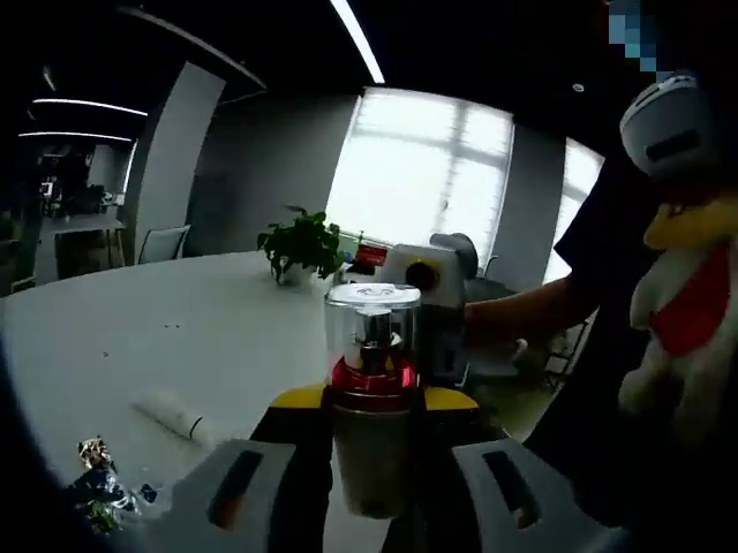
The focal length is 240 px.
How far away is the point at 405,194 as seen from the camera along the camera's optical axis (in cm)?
241.8

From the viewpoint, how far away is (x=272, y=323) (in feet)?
2.173

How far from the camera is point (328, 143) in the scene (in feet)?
8.017

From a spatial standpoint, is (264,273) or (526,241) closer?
(264,273)

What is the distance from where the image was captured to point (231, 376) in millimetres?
394

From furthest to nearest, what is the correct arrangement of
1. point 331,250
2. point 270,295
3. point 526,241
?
point 526,241 > point 331,250 > point 270,295

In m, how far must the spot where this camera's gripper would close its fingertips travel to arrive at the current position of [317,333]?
0.589

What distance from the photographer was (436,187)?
7.670 ft

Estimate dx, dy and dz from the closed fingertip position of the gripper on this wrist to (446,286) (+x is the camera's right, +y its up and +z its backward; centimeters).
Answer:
(5.8, 4.2, -5.5)

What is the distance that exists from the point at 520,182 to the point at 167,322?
9.287 ft

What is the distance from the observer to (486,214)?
2267 millimetres

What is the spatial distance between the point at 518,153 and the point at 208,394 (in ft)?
9.548

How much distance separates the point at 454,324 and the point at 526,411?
6.940 ft

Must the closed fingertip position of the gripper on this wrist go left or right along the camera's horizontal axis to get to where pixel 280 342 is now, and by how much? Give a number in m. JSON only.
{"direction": "left", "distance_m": 0.236}

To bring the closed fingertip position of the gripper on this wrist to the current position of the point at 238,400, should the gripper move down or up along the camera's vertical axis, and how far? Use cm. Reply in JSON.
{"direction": "down", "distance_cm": 17.2}

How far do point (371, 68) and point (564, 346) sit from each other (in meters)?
3.347

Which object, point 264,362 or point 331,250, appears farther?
point 331,250

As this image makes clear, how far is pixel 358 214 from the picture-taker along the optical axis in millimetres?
2552

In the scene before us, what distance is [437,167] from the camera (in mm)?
2301

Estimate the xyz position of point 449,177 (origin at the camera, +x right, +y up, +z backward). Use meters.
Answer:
(0.773, 1.007, -2.294)

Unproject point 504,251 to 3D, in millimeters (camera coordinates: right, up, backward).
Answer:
(1315, 239, -2205)

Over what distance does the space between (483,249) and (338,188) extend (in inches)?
66.36

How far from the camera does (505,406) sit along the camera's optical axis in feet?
5.237

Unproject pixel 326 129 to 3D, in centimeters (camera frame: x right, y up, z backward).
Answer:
(-54.8, 168.8, -242.3)

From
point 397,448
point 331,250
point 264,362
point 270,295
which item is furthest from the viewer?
point 331,250

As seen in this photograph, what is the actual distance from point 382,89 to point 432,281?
9.681ft

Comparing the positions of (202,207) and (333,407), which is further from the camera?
(202,207)
